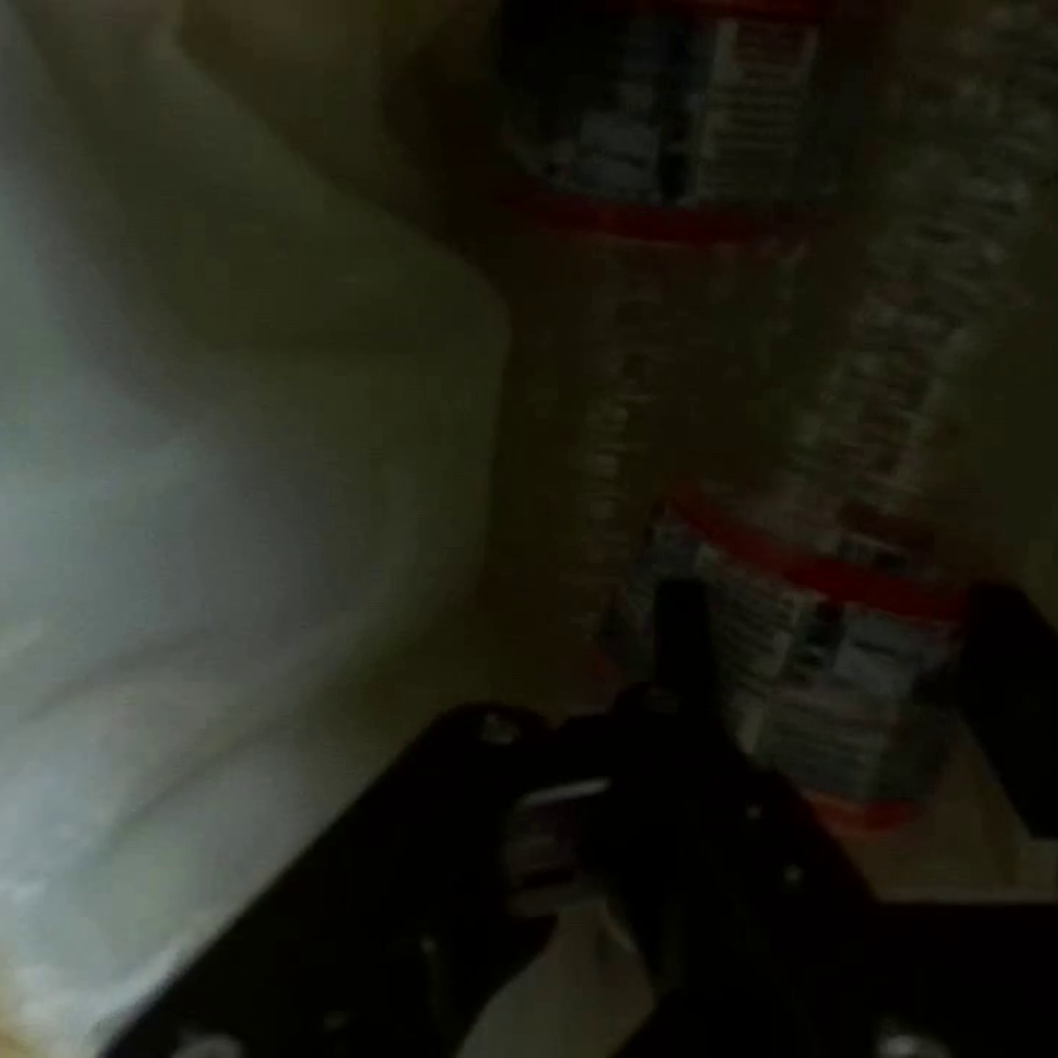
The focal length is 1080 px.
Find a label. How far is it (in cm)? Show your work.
Position in the image: (659, 85)
Edges: (506, 120), (811, 120)
Apparent span = 811 - 506 = 305 px
Actual span ≈ 4.3 cm
Depth = focal length · actual span / apparent span = 1080 · 4.3 / 305 = 15.2 cm
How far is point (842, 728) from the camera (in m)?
0.169
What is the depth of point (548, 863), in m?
0.117
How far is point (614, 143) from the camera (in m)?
0.151
